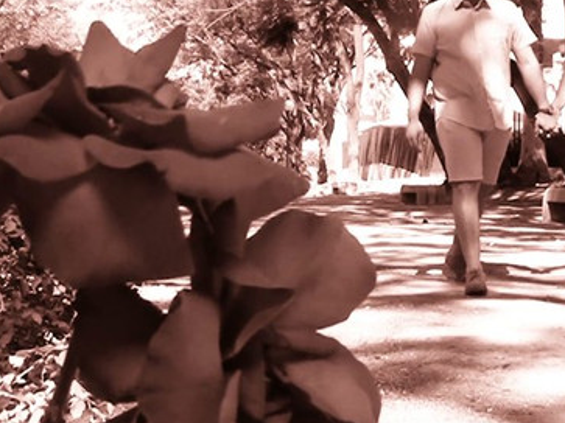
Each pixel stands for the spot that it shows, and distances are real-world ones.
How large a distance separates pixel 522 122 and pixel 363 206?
20.8 ft

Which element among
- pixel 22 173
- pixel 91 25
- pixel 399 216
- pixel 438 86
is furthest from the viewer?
pixel 399 216

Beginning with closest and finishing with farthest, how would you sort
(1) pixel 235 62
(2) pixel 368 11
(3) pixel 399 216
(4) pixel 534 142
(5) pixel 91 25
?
(5) pixel 91 25
(3) pixel 399 216
(2) pixel 368 11
(4) pixel 534 142
(1) pixel 235 62

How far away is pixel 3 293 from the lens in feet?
16.4

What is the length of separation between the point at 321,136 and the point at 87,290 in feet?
124

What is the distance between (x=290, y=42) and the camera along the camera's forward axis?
2273cm

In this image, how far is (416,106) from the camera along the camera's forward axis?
23.2 ft

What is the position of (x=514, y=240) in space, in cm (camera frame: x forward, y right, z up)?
(1194, 222, -28)

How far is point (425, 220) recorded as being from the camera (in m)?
15.0

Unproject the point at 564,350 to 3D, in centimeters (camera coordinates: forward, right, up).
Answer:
(557, 125, -62)

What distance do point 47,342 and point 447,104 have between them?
3017 millimetres

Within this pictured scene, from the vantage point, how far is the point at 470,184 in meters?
7.03

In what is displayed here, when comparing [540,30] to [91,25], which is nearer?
[91,25]

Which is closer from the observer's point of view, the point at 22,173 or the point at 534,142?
the point at 22,173

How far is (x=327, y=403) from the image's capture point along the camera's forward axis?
0.45m

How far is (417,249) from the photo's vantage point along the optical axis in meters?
10.6

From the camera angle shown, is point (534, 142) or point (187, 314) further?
point (534, 142)

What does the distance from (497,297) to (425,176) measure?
123 feet

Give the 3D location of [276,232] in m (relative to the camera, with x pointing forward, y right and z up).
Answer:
(0.47, 0.00, -0.01)

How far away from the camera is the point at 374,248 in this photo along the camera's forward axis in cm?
1057

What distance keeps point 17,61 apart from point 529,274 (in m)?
8.29

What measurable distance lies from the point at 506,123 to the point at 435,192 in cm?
1299

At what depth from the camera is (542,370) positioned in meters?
5.18
